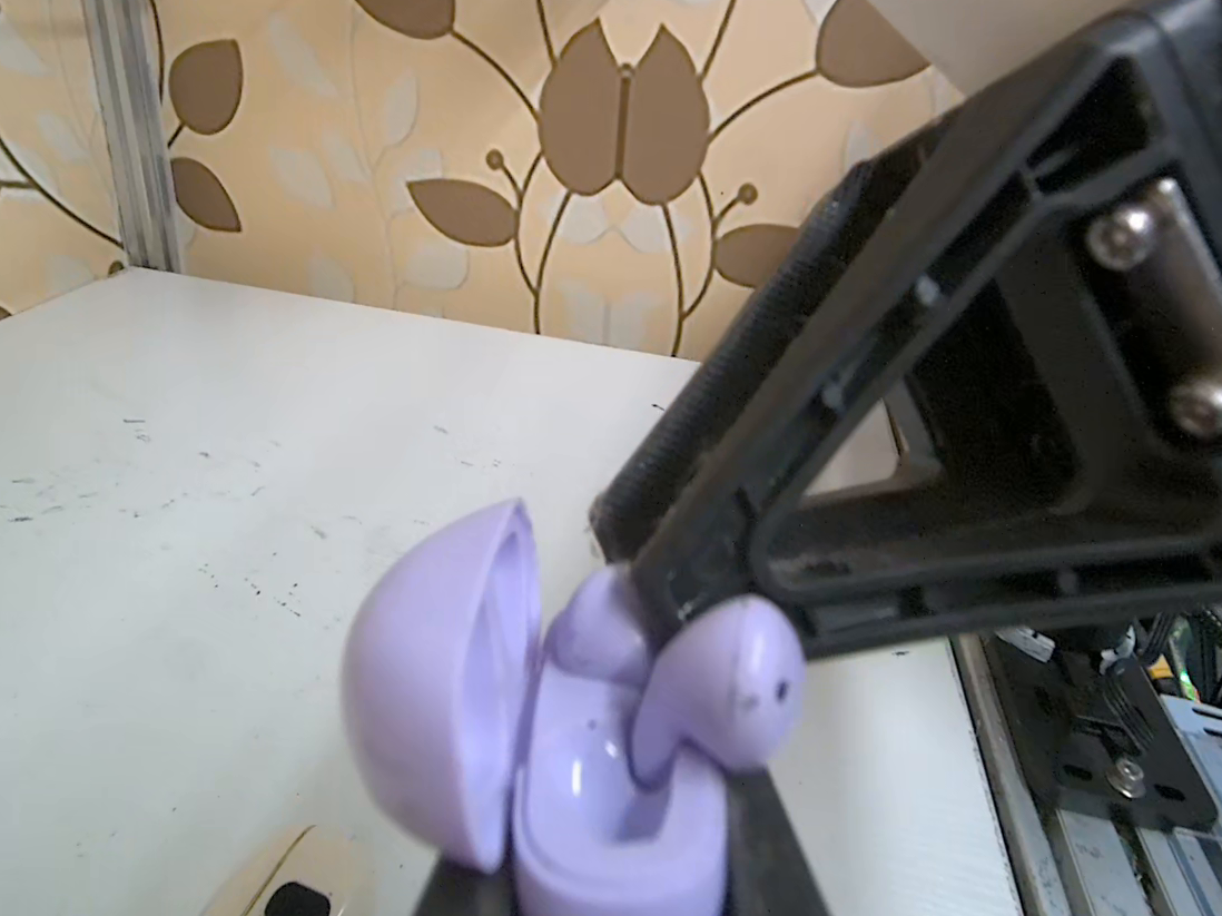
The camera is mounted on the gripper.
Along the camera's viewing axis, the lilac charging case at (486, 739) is 2.9 inches out.
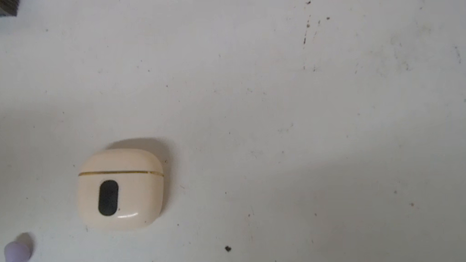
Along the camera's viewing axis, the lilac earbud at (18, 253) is 7.8 inches out.
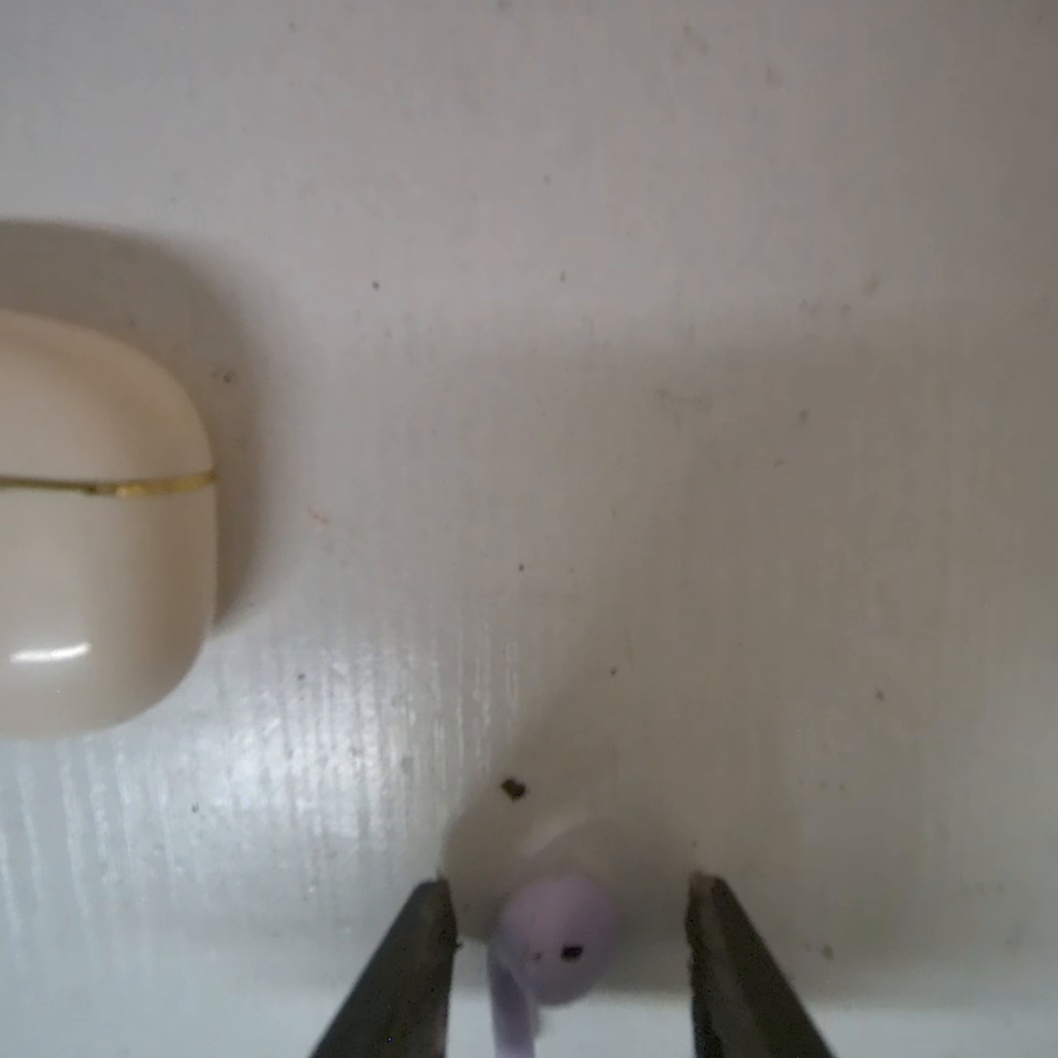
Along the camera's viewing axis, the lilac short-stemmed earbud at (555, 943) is 3.7 inches out.
